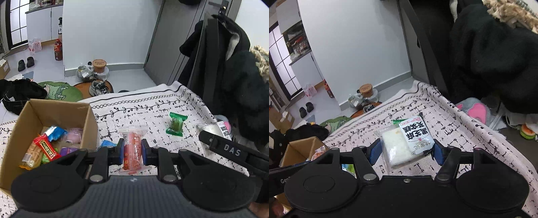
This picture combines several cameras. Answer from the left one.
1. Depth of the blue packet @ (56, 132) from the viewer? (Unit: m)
0.234 m
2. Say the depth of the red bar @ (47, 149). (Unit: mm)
190 mm
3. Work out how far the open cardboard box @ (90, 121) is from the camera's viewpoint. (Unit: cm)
21.7 cm
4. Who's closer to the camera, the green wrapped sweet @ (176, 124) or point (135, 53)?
the green wrapped sweet @ (176, 124)
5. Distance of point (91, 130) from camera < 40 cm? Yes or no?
yes
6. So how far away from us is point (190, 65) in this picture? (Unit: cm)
52.6 cm
